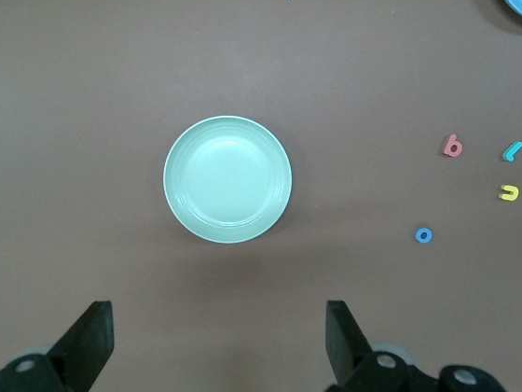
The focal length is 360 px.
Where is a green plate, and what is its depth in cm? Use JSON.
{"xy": [226, 168], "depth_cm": 57.4}
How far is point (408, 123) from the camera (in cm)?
56.4
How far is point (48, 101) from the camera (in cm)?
57.4
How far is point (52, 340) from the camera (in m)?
0.619
